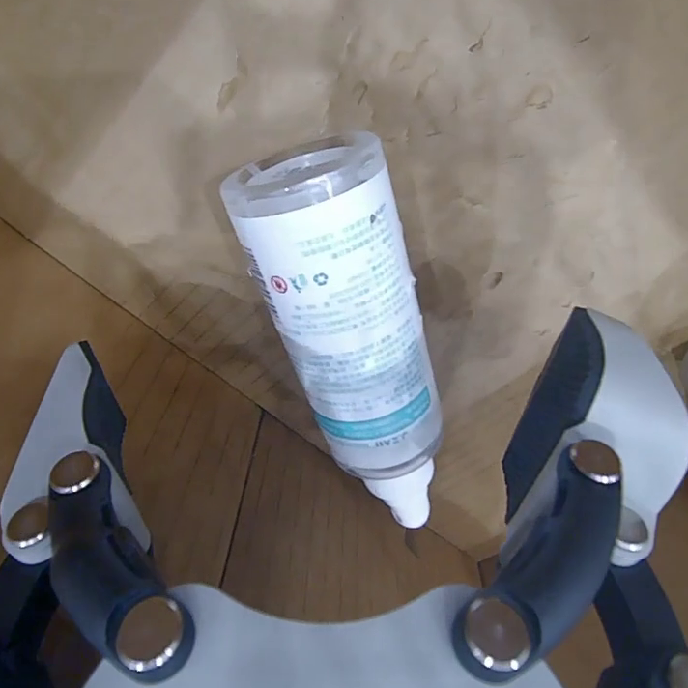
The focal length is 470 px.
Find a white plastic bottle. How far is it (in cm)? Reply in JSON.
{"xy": [314, 215], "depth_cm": 10.2}
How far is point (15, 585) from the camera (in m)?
0.076
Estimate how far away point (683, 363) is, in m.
0.155
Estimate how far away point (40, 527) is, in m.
0.077
